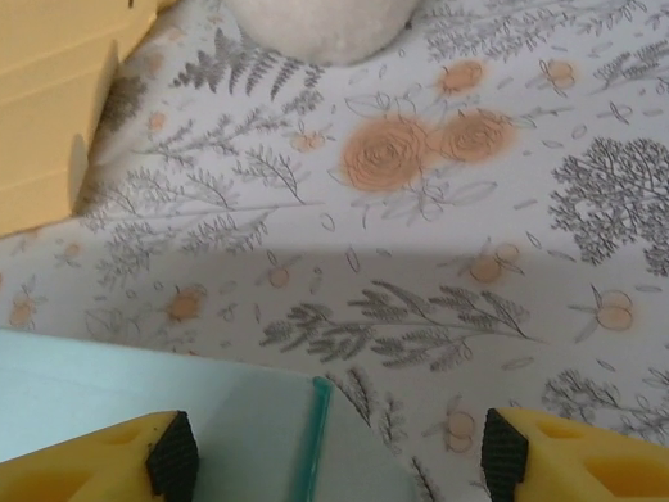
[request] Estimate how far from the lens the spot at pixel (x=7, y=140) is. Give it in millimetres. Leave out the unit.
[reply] 344
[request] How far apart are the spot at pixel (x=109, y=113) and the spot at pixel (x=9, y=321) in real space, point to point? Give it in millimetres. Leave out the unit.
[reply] 145
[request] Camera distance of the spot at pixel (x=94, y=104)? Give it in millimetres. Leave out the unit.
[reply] 297
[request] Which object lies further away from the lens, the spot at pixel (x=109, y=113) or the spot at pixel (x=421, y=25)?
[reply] spot at pixel (x=109, y=113)
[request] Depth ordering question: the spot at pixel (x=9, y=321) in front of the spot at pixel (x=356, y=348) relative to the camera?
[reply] No.
